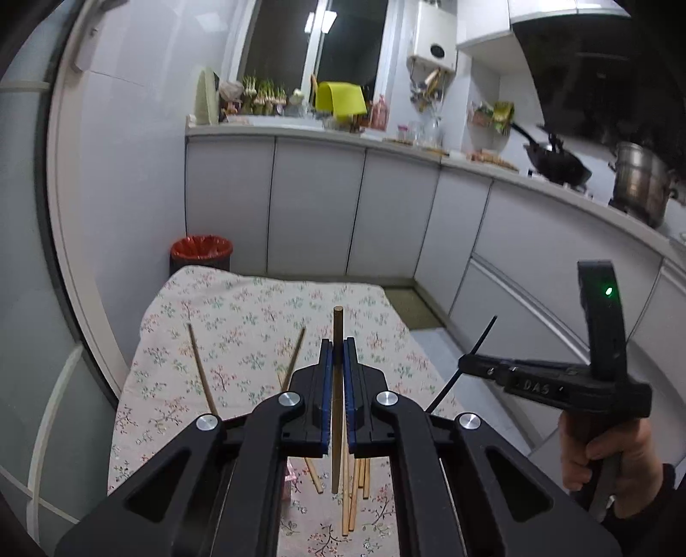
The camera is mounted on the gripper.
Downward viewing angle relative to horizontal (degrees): 28
